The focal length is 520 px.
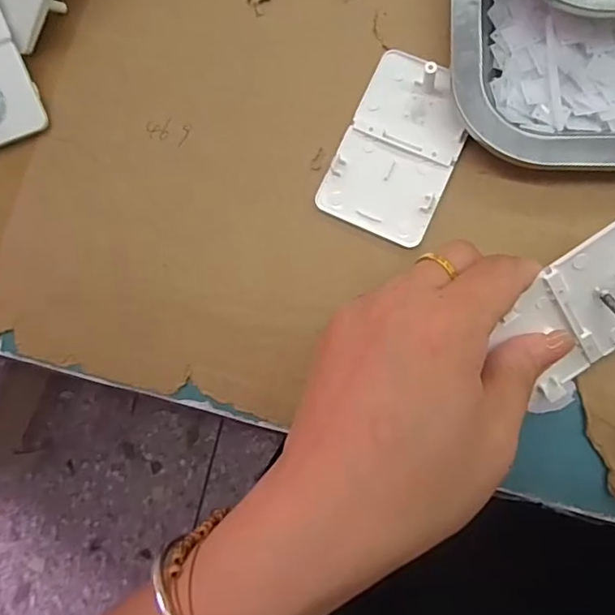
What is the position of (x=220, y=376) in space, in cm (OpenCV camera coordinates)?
(-3.7, 2.9, 24.0)

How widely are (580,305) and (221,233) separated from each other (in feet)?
0.524

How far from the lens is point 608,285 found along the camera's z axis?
0.195m

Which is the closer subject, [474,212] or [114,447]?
[474,212]

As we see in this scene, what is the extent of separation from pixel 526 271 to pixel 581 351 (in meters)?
0.052

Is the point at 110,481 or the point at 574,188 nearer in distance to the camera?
the point at 574,188

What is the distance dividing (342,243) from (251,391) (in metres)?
0.076

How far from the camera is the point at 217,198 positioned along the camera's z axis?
247 millimetres

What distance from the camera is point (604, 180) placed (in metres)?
0.216

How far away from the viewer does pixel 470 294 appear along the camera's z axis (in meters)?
0.168

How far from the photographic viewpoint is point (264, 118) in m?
0.246

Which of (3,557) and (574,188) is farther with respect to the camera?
(3,557)

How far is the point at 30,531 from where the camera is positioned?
111.2 centimetres

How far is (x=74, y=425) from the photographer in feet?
3.597

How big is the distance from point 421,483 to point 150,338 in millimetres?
145

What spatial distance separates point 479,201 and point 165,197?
0.148 metres

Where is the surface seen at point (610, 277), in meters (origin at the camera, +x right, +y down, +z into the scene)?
(0.120, -0.012, 0.195)

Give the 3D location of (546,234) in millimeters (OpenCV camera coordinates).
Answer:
(108, -33, 222)

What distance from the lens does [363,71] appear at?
0.239 meters

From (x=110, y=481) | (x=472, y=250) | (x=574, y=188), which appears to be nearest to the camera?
(x=472, y=250)

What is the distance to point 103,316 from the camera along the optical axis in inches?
9.93

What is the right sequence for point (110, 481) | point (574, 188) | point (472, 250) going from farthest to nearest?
point (110, 481), point (574, 188), point (472, 250)

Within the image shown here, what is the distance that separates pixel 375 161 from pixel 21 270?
0.579ft
